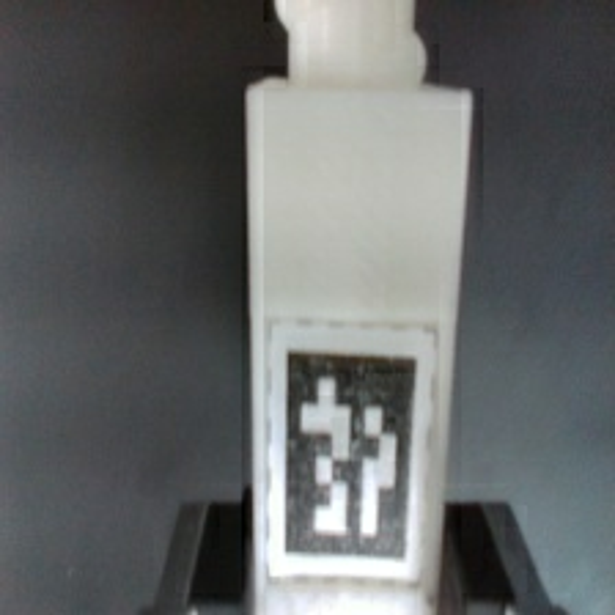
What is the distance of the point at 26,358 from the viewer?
0.116 meters

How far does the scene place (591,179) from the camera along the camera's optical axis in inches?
4.50

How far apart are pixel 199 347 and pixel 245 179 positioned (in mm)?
29

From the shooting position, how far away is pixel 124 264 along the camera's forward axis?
0.113 meters

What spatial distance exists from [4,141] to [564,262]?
0.478 feet

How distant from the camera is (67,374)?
11.7cm

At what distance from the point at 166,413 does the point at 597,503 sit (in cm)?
12.6

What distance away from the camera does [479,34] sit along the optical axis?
0.355ft

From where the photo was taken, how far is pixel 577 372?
0.401ft

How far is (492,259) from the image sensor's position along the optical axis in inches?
4.59

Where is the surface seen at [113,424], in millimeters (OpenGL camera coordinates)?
(-54, -19, -120)

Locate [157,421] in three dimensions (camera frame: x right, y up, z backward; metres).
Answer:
(-0.043, -0.018, -0.120)

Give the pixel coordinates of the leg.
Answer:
(358, 330)

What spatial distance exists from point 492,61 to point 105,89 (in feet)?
0.315

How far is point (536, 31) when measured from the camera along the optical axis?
108 mm
